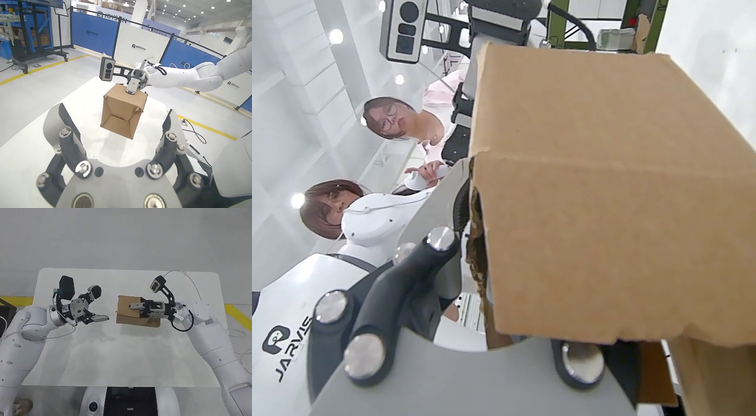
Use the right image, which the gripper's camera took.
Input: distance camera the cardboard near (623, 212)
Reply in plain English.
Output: Somewhere near 2.7 inches.
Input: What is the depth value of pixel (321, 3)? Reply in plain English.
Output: It's about 143.5 inches away.
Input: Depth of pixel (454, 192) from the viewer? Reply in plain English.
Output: Looks like 4.2 inches.
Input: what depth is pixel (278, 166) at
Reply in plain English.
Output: Roughly 145.0 inches from the viewpoint.
